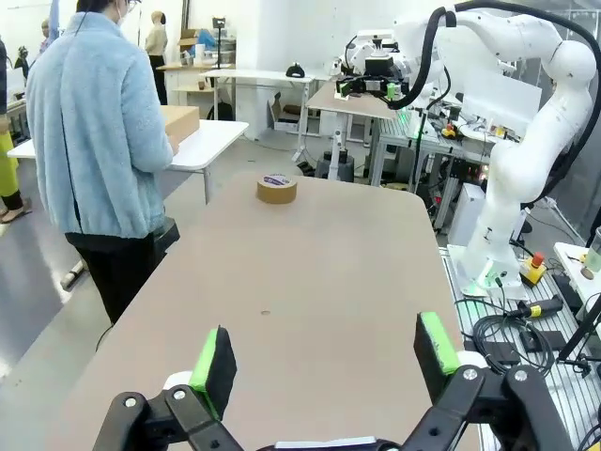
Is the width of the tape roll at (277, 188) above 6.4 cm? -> Yes
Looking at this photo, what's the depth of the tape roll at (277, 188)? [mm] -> About 861 mm.
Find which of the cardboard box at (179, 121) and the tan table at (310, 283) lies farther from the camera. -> The cardboard box is the farther one.
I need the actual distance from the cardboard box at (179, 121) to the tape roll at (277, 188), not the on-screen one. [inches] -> ~25.6 in
